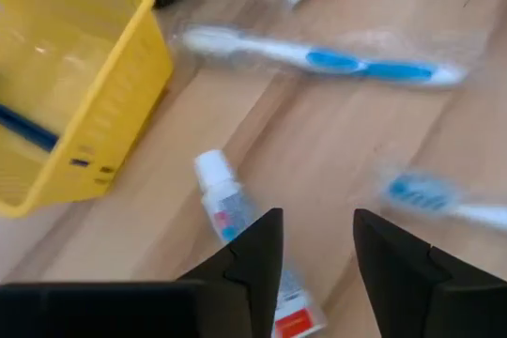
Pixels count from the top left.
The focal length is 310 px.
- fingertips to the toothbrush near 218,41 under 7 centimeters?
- no
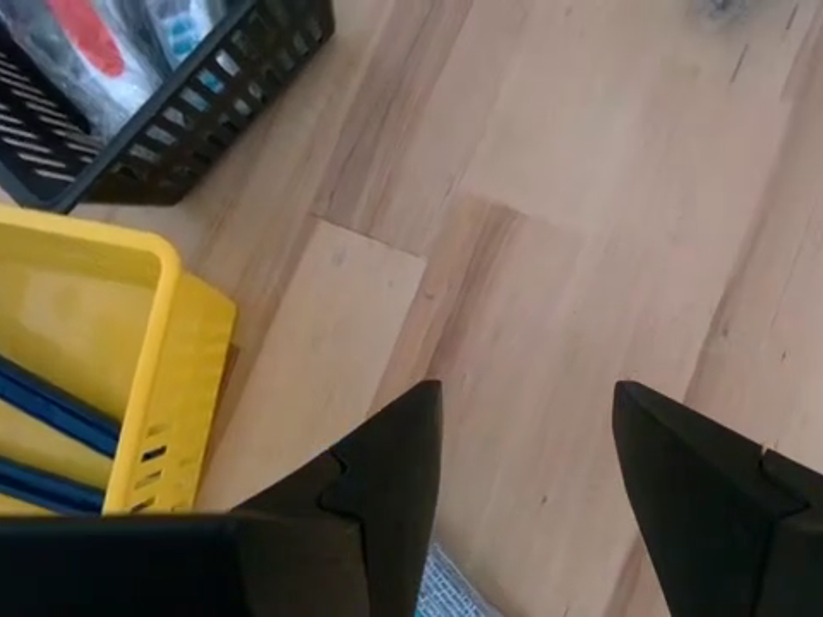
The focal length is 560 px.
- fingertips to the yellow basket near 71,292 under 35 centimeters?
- yes
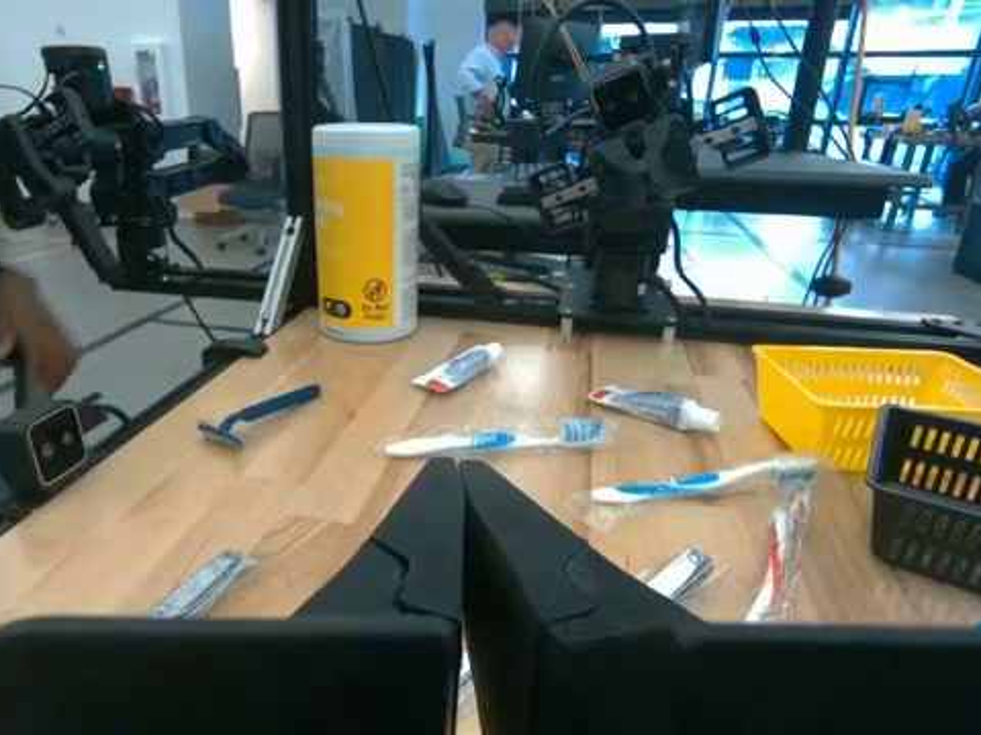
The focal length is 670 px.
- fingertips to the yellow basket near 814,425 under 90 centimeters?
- yes
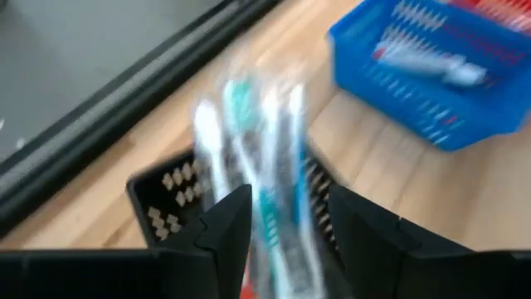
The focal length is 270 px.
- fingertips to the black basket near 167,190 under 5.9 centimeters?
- no
